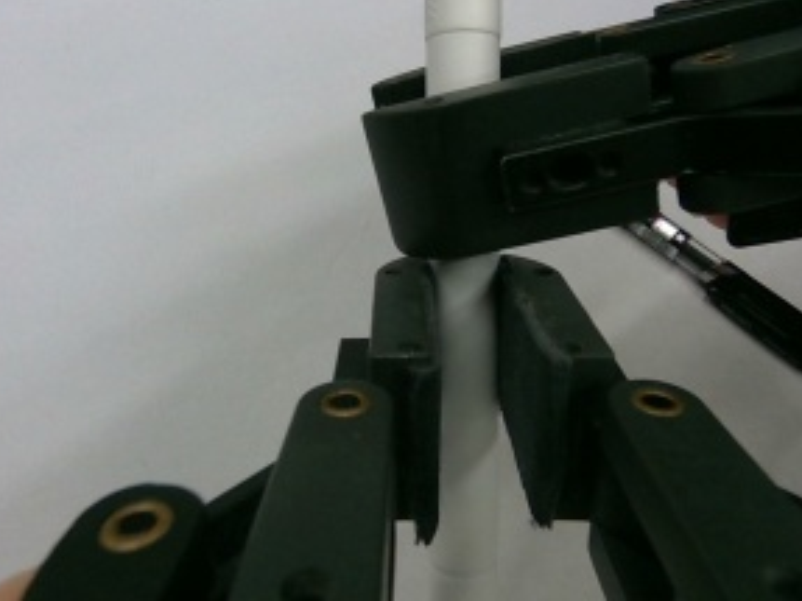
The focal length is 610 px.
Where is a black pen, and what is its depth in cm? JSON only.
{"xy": [769, 317], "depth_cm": 20.7}
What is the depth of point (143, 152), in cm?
22.9
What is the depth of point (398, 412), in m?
0.07
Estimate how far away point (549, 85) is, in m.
0.07
